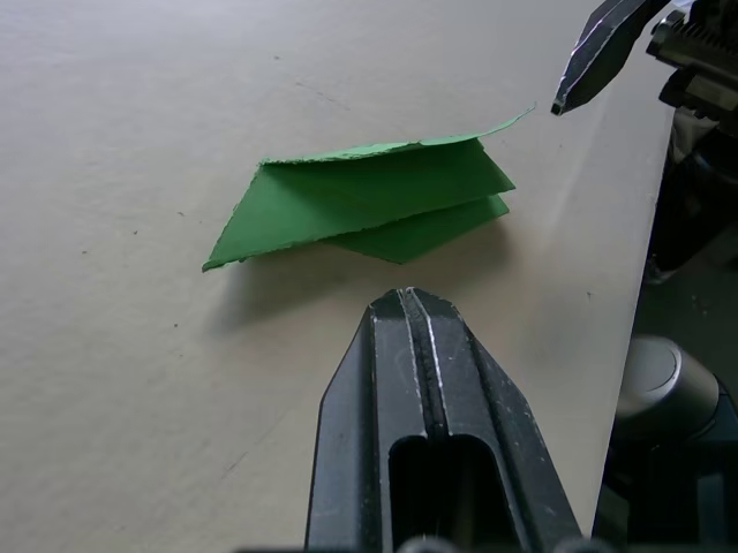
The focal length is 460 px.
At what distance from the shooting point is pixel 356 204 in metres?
0.17

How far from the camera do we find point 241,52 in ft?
0.73

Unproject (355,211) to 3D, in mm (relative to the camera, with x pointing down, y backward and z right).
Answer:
(-24, -170, -5)

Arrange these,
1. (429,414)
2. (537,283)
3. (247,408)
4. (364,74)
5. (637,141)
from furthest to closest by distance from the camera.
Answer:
(637,141) → (364,74) → (537,283) → (247,408) → (429,414)

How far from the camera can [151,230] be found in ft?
0.51

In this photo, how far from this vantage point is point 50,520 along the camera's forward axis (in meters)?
0.10

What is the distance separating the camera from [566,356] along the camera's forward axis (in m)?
0.18

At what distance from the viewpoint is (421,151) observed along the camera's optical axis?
196mm

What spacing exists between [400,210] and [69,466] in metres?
0.13

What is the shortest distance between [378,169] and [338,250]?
0.04 metres

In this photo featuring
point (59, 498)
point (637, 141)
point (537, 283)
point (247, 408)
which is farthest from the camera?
point (637, 141)

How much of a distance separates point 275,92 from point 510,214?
0.416 feet

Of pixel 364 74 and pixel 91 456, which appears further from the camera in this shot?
pixel 364 74

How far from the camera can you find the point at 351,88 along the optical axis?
23.4 cm

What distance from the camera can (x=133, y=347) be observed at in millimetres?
130

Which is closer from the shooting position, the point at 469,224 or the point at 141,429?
the point at 141,429

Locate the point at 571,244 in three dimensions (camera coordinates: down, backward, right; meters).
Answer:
(-0.015, -0.219, 0.098)

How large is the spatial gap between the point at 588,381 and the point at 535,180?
0.12m

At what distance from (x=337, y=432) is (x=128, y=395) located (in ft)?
0.29

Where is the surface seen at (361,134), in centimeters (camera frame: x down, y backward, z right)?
(-6.7, -21.6, -0.4)

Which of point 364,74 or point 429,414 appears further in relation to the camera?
point 364,74

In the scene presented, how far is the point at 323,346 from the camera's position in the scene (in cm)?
14.8

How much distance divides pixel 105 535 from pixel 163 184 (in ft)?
0.37
